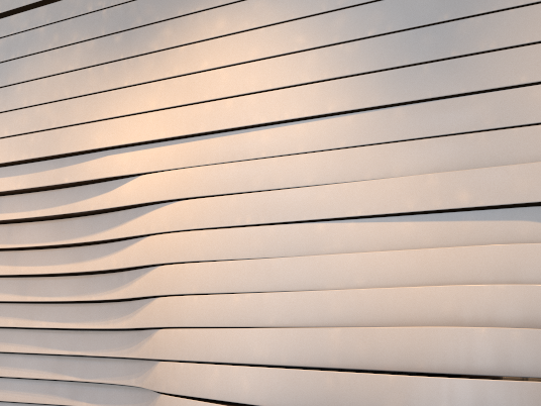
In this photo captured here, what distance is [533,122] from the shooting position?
3.91m

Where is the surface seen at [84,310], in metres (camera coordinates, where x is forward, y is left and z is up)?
(5.93, 1.26, -0.73)

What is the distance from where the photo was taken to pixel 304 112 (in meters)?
4.59

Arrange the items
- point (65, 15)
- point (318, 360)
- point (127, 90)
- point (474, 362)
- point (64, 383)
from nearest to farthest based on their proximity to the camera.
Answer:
point (474, 362)
point (318, 360)
point (127, 90)
point (65, 15)
point (64, 383)

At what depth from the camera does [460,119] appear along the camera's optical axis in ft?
13.5

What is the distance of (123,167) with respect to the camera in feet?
17.4

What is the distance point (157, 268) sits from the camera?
5066 mm

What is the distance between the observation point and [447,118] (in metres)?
4.14

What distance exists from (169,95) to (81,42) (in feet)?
2.93

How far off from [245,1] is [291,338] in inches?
78.0

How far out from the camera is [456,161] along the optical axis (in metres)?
4.07

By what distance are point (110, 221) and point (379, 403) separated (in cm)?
275

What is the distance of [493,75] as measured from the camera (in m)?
4.04

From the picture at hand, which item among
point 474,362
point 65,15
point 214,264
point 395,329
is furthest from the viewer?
point 65,15

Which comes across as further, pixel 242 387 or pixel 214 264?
pixel 214 264

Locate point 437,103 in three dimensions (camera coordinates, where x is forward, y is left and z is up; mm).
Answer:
(4186, -772, 458)

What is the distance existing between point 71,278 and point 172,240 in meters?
1.28

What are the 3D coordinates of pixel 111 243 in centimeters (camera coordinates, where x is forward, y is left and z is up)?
(552, 99, -26)

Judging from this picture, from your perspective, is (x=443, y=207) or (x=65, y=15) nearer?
(x=443, y=207)

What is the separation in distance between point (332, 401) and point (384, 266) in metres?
0.81

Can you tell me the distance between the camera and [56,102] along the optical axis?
5710 millimetres

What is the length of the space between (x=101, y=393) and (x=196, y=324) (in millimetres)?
1746
